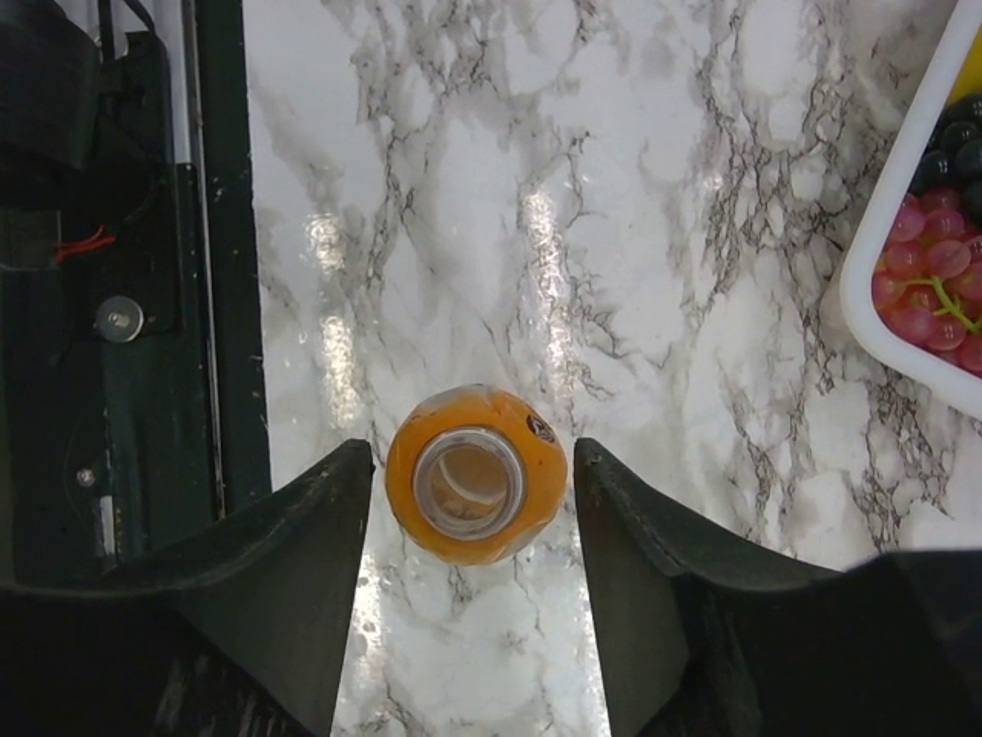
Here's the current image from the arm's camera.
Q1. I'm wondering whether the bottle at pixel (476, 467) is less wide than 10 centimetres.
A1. yes

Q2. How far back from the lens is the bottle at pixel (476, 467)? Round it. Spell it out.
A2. eighteen centimetres

